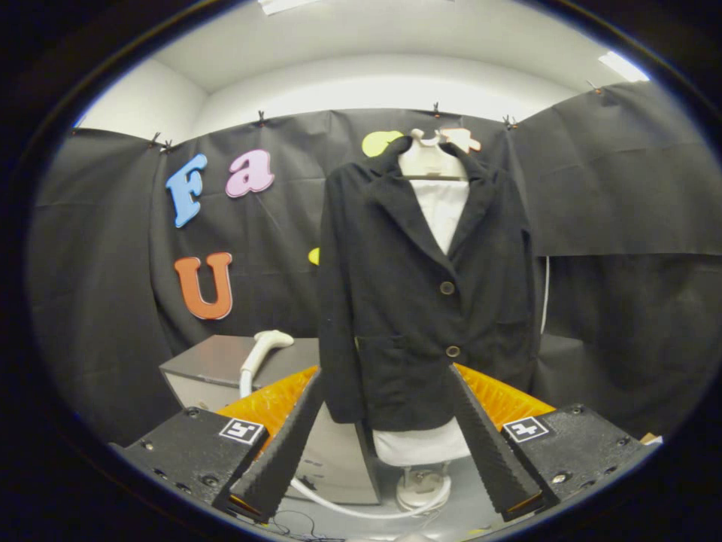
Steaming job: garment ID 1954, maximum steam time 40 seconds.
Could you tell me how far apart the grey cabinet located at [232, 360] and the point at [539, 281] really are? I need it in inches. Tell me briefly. I'd say 45.3 in.
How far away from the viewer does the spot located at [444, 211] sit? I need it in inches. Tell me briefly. I'd estimate 15.9 in.
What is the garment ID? 1954
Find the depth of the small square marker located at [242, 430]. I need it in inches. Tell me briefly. Its depth is about 2.5 in.
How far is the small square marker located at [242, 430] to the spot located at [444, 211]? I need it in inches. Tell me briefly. roughly 17.2 in
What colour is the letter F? Blue
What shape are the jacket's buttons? Round
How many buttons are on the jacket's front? Two
